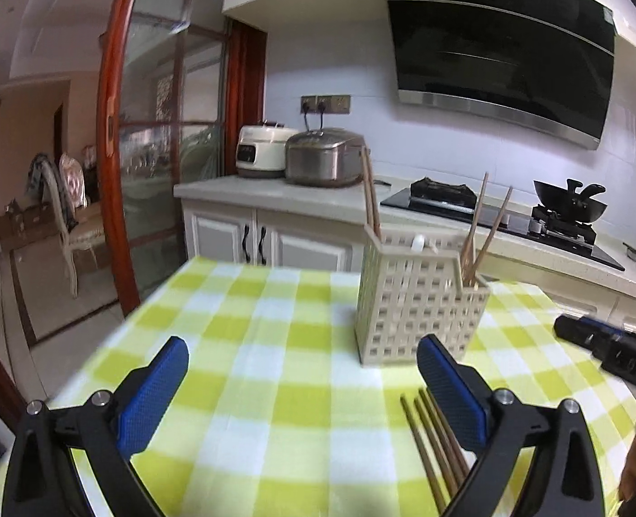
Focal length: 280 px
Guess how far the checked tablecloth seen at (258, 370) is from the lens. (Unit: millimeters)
290 millimeters
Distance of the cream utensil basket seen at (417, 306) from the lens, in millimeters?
274 millimeters
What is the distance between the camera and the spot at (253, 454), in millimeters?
192 millimeters
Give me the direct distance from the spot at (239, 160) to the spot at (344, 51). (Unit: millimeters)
722 millimeters
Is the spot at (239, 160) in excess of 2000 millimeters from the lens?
Nope
